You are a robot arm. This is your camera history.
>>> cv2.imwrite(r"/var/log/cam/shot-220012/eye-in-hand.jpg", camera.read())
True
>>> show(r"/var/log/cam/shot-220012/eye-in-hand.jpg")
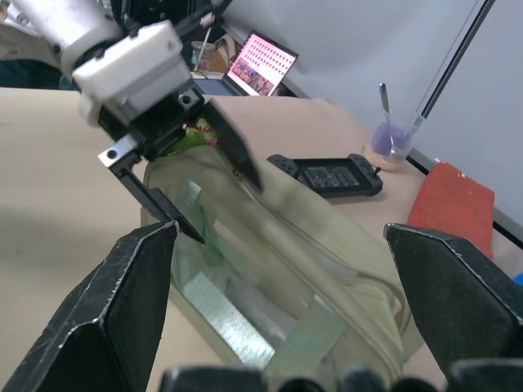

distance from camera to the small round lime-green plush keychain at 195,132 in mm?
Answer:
225
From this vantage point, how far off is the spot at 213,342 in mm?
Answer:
284
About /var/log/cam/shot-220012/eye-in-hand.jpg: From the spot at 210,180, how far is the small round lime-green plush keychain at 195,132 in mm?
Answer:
35
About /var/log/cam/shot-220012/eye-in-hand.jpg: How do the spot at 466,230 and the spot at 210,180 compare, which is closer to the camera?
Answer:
spot at 210,180
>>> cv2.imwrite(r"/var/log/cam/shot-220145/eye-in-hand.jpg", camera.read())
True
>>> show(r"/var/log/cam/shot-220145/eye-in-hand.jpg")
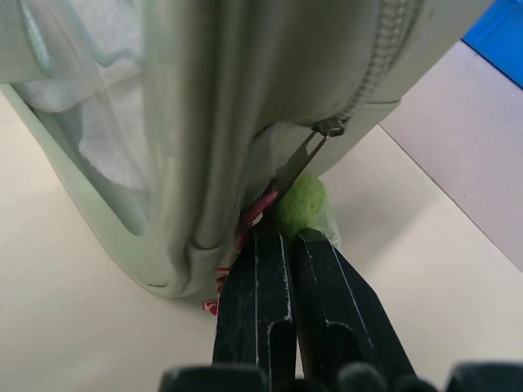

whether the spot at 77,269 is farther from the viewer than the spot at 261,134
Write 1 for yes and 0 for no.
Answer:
1
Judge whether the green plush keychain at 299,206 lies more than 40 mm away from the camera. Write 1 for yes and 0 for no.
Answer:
1
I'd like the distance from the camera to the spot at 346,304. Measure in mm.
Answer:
62
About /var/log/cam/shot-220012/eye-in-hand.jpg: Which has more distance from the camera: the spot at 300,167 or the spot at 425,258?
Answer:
spot at 300,167
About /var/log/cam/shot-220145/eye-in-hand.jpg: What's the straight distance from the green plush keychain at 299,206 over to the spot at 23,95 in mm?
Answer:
111
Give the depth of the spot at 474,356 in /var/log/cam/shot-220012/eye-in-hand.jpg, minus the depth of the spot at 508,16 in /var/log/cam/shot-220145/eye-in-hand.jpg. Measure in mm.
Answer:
-197
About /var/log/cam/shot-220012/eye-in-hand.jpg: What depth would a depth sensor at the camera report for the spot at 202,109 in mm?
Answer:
216
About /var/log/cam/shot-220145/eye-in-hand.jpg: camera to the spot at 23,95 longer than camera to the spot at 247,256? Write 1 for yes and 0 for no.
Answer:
1
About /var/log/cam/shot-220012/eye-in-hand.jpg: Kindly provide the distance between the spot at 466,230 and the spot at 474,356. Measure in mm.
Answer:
510
